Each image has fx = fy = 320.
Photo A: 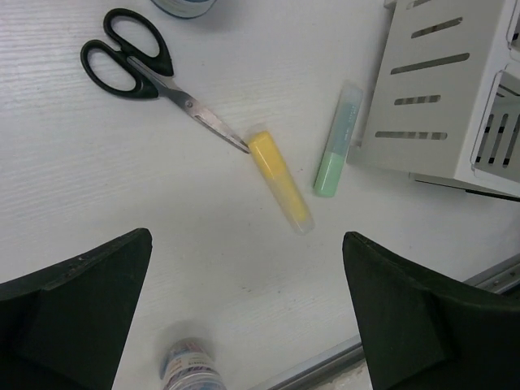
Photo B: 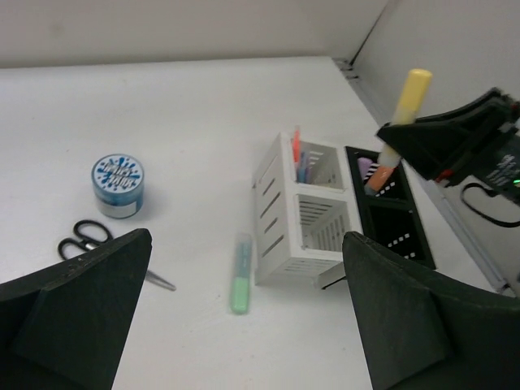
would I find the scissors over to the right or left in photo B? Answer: left
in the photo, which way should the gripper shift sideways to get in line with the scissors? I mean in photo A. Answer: left
